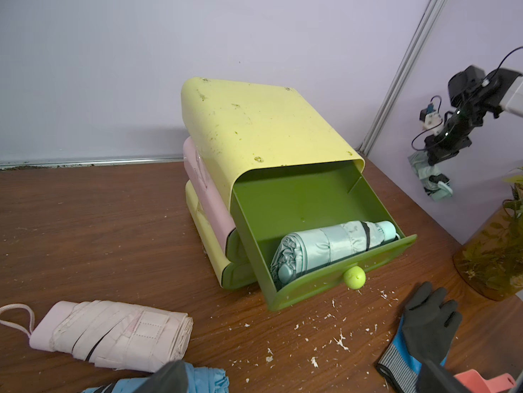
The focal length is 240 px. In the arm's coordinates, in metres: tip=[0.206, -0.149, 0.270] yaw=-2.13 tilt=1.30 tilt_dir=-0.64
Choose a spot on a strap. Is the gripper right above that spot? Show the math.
Strap: pixel (11, 306)
Spot straight below the gripper: below the picture
Offset right in the picture ≈ -0.292 m
Offset up in the picture ≈ 0.119 m
Picture right, in the arm's axes = (cos(yaw), sin(yaw)) = (cos(-2.13), sin(-2.13)) = (-0.531, -0.848)
Picture up, in the arm's axes = (-sin(yaw), cos(yaw)) = (0.848, -0.531)
Move = offset right × picture right + offset up × picture up = -0.292 × (-0.531, -0.848) + 0.119 × (0.848, -0.531) = (0.256, 0.184) m
New position = tip + move = (0.206, -0.149) + (0.256, 0.184) = (0.462, 0.035) m
Distance to move = √(0.256² + 0.184²) = 0.315 m
Lined up (within 0.02 m)? 0.315 ≥ 0.02, so no
